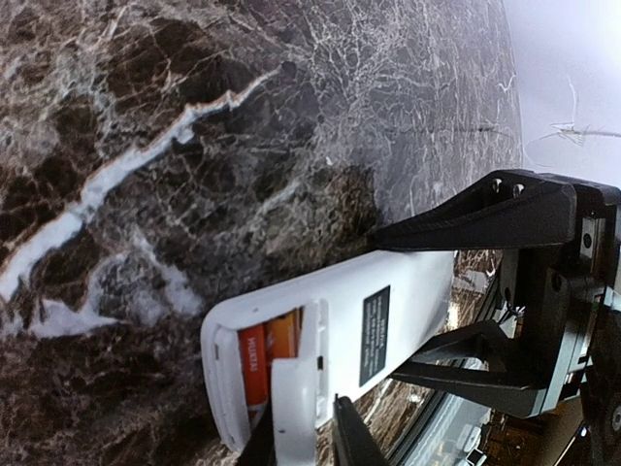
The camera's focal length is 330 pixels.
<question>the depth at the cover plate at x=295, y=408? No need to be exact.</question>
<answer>0.07 metres.</answer>
